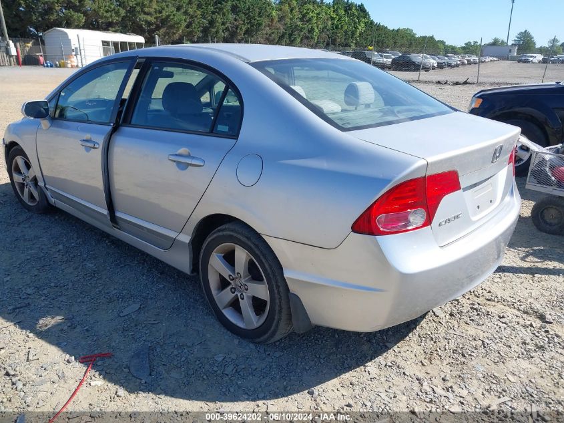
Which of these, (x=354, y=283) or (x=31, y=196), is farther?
(x=31, y=196)

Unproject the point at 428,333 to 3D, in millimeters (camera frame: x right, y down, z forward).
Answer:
(935, 781, 2867)

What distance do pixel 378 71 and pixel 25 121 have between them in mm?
3450

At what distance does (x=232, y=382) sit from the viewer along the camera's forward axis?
2.47 metres

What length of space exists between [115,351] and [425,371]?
6.00 ft

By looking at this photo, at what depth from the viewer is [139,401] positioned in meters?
2.33

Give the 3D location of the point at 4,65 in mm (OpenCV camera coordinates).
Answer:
(-24058, -12608, 38844)

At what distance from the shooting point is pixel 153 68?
3.24 m

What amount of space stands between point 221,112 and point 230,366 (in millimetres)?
1506

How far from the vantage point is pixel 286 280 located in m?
2.40

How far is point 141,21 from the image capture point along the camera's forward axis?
161ft

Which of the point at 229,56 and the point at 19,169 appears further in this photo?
the point at 19,169

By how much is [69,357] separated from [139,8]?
53.0 metres

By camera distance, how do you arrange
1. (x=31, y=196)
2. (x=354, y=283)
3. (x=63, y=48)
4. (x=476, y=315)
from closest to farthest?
(x=354, y=283)
(x=476, y=315)
(x=31, y=196)
(x=63, y=48)

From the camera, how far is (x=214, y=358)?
8.68ft

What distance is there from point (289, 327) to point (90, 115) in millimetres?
2419

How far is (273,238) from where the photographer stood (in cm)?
236

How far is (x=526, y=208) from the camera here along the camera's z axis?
17.0 feet

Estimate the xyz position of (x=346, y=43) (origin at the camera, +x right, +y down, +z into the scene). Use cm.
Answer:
(1082, -2828, 7569)

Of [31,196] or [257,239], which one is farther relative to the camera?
[31,196]

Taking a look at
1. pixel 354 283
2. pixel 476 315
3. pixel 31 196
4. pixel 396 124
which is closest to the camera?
pixel 354 283

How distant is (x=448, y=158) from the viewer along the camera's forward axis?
7.06 ft

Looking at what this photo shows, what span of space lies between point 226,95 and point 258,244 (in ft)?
3.16
